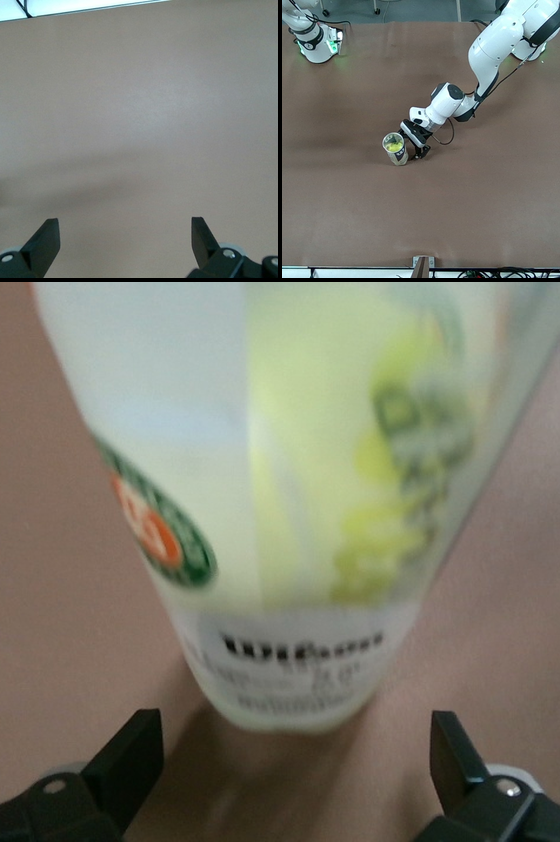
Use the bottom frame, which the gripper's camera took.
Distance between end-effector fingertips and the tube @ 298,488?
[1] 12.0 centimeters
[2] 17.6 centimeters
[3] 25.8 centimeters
1
